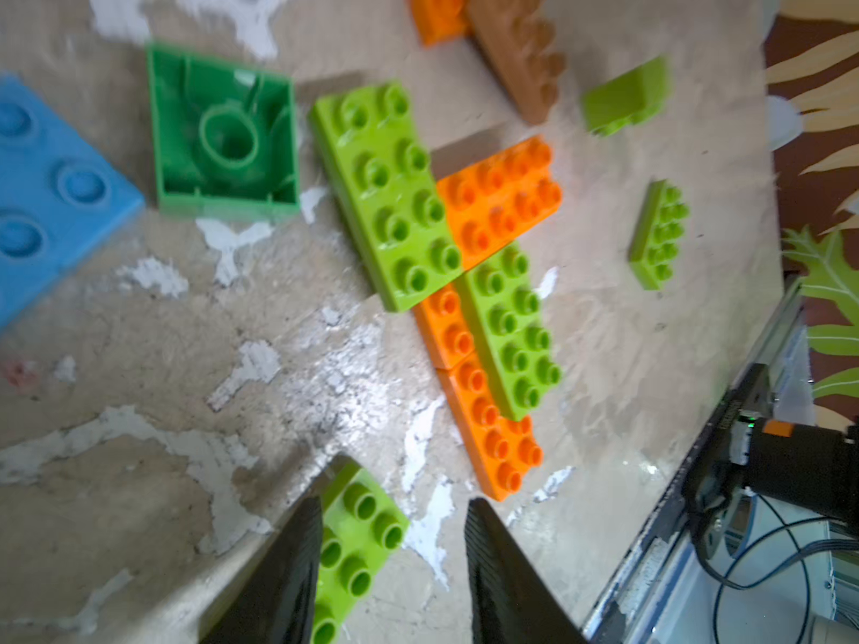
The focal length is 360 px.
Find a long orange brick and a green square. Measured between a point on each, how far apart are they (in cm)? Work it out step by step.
Long orange brick: at (500, 195), depth ≈ 14.2 cm
Green square: at (221, 105), depth ≈ 8.7 cm
Offset in the image plane ≈ 8.3 cm
Depth offset = 14.2 - 8.7 = 5.5 cm
Straight-line distance = √(offset in the image plane² + depth offset²) = √(8.3² + 5.5²) = 10.0 cm
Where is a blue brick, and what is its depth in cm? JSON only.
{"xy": [6, 197], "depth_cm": 7.5}
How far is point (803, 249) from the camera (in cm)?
46.9
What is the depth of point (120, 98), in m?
0.093
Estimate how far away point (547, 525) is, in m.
0.194
